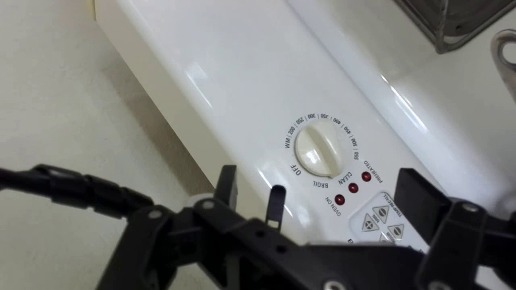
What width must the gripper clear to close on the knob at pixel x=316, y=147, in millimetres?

41 mm

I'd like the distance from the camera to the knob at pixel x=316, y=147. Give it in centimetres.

26.1 cm

